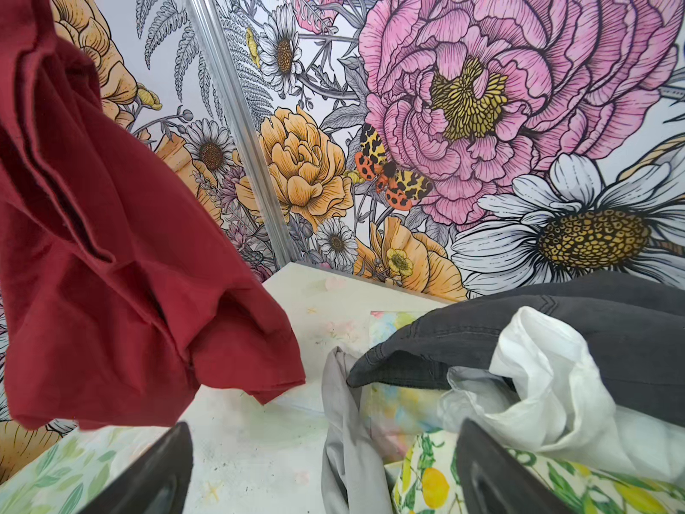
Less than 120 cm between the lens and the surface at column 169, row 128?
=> Yes.
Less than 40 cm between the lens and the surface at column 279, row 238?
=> No.
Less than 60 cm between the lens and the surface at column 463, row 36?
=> Yes.
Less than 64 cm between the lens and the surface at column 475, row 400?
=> Yes.
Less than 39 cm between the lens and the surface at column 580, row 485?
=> Yes.
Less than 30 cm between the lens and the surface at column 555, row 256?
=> No.
